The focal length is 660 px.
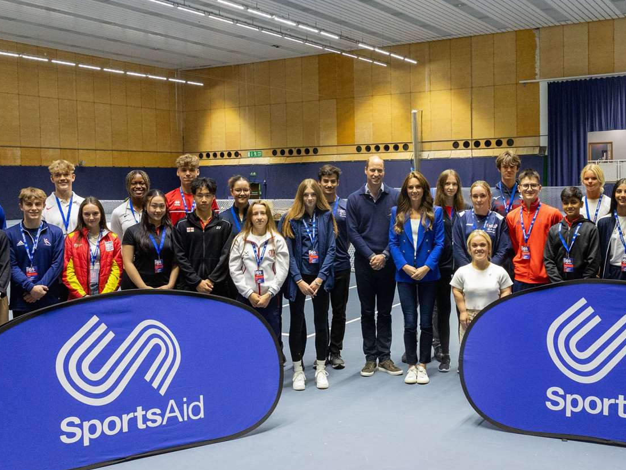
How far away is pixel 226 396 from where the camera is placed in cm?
410

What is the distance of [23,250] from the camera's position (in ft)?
16.0

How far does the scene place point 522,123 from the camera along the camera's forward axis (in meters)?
23.4

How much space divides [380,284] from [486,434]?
1.93 meters

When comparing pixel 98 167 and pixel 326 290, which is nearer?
pixel 326 290

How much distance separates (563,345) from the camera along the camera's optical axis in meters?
3.79

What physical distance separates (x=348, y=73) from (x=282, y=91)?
333cm

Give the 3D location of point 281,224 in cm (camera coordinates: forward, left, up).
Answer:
(574, 26, 9)

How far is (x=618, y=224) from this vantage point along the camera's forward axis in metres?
4.66

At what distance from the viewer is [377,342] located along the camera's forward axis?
19.0 feet

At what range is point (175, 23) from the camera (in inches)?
874

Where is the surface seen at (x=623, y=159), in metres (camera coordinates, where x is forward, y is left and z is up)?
(25.72, -12.41, 3.04)

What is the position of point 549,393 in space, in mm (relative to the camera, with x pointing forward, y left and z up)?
(3878, -1416, -950)

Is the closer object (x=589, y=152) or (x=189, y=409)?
(x=189, y=409)

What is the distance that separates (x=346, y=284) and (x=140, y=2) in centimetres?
1633

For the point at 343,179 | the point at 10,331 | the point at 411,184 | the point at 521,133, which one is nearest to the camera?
the point at 10,331

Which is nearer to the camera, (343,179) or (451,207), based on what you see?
(451,207)

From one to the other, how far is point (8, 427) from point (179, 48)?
24.7 m

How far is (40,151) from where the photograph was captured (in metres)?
26.7

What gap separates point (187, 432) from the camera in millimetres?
3975

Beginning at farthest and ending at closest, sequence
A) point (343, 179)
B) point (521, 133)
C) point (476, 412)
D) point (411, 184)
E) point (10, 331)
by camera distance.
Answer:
point (343, 179) > point (521, 133) > point (411, 184) > point (476, 412) > point (10, 331)

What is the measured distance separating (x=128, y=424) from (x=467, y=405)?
7.59 feet

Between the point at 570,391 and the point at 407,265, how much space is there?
190 cm
